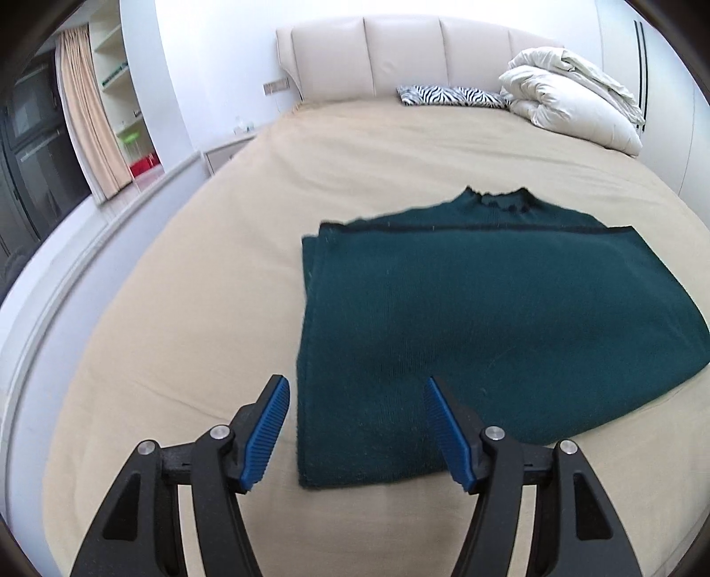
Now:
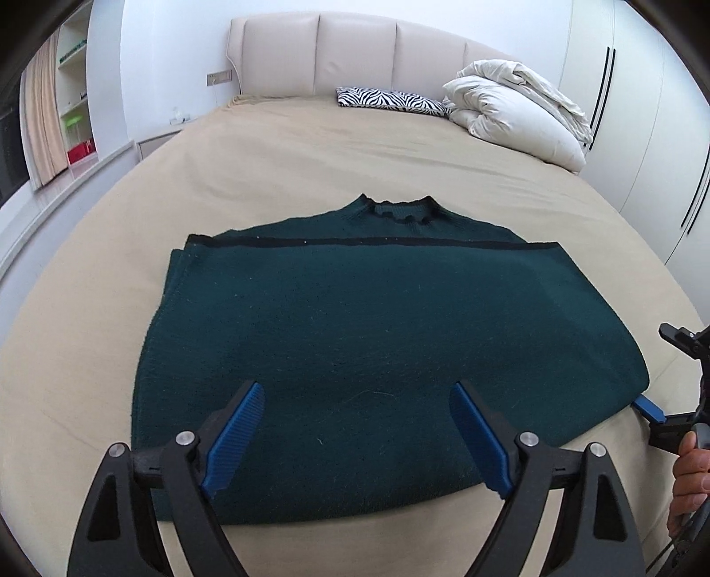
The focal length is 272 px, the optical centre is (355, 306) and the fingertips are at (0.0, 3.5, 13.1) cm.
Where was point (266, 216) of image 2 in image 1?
[385, 207]
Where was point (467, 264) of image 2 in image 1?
[567, 246]
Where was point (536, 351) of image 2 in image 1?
[628, 319]
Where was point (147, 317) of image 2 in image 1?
[290, 296]
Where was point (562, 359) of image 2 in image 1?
[647, 327]
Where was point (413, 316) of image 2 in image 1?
[537, 288]
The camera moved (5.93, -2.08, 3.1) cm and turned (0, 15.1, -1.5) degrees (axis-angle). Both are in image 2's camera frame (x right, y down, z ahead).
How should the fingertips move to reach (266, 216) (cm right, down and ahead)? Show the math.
Match in image 1: (385, 207)
Lens distortion: too large to triangulate
Estimated depth ≈ 29.9 cm
Right of the camera ≈ -10.5 cm
Down from the camera ≈ -10.7 cm
Offset = (right, down, depth) − fingertips = (-10.5, -10.7, 29.9) − (0.0, 3.5, 13.1) = (-10.5, -14.2, 16.8) cm
Is that point where the fingertips would close? no
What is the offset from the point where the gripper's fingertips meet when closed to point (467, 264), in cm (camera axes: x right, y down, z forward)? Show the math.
Match in image 1: (567, 246)
Lens distortion: too large to triangulate
Estimated depth ≈ 25.8 cm
Right of the camera ≈ 11.4 cm
Down from the camera ≈ -4.3 cm
Offset = (right, down, depth) − fingertips = (11.4, -4.3, 25.8) − (0.0, 3.5, 13.1) = (11.4, -7.8, 12.7) cm
Is that point where the fingertips would close? no
